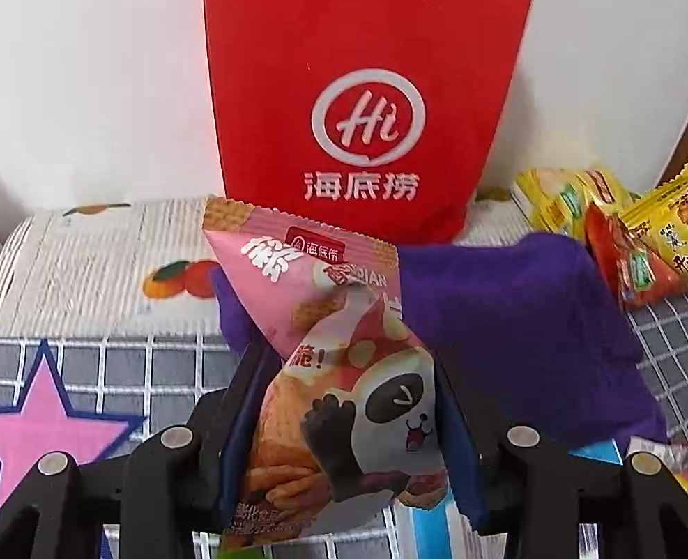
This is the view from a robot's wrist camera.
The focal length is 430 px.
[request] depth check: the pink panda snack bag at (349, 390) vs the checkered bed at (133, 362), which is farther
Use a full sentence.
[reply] Of the pink panda snack bag at (349, 390) and the checkered bed at (133, 362), the one with the larger depth is the checkered bed.
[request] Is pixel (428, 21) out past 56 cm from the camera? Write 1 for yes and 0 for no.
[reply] 0
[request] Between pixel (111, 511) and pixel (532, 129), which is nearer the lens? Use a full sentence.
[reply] Out of pixel (532, 129) and pixel (111, 511), closest to the camera is pixel (111, 511).
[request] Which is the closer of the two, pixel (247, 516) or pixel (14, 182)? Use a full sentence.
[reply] Of pixel (14, 182) and pixel (247, 516), the one nearer the lens is pixel (247, 516).
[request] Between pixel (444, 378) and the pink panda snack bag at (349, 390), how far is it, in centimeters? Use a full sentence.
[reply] From the pink panda snack bag at (349, 390) to pixel (444, 378) it is 2.4 cm.
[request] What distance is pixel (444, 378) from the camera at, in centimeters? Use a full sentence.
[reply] Judging by eye, pixel (444, 378) is 9.8 cm from the camera.
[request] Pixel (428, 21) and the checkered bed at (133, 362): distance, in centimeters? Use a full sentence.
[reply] The distance from pixel (428, 21) to the checkered bed at (133, 362) is 33.8 cm.
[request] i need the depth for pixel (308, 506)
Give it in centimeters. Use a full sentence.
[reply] Pixel (308, 506) lies at roughly 8.6 cm from the camera.
